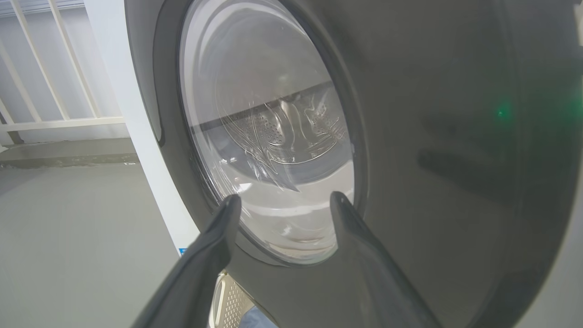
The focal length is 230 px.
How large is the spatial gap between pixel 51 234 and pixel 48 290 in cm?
27.0

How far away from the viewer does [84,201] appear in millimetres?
922

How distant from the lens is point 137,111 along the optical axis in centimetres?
38.6

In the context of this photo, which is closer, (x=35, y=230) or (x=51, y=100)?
(x=35, y=230)

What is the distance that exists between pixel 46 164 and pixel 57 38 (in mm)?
658

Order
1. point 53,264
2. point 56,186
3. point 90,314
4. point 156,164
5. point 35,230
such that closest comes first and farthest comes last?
point 156,164, point 90,314, point 53,264, point 35,230, point 56,186

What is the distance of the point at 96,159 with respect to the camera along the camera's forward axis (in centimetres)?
116.5

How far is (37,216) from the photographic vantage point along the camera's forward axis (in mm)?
851

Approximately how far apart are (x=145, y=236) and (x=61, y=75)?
3.159 feet

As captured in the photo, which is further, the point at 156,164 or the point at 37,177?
the point at 37,177

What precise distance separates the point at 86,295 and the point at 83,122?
3.233 ft

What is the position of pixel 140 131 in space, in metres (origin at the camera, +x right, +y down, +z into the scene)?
(-0.273, -0.058, 0.406)

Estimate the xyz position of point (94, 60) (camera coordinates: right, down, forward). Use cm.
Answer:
(-93.8, -49.3, 103.6)

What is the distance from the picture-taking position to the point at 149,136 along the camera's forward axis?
411 millimetres

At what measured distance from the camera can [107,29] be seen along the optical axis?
0.324m

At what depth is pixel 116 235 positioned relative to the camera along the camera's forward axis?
2.518ft

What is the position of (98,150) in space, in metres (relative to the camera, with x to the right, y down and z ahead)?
(-1.050, -0.074, 1.208)

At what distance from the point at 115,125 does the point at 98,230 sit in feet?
2.428

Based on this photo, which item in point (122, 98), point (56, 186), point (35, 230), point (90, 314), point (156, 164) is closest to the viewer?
point (122, 98)

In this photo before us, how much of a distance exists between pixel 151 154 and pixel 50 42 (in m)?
1.139

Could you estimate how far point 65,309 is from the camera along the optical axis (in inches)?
21.70

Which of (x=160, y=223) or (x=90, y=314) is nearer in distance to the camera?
(x=90, y=314)

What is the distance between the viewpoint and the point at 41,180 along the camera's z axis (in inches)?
41.94
